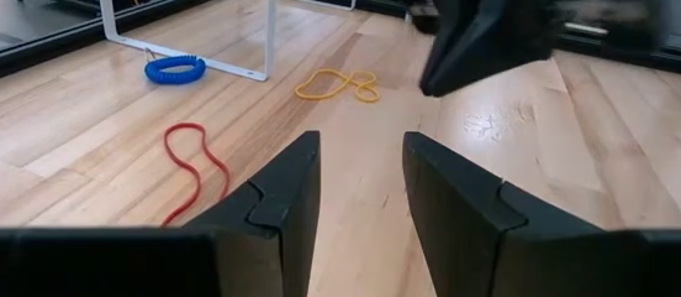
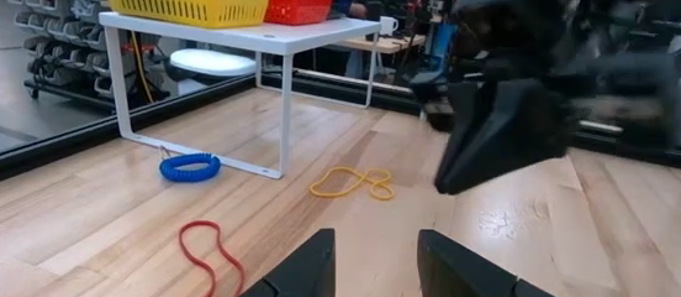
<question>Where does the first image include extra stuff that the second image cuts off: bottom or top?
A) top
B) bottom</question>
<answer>B</answer>
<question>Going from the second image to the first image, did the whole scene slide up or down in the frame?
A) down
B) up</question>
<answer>B</answer>
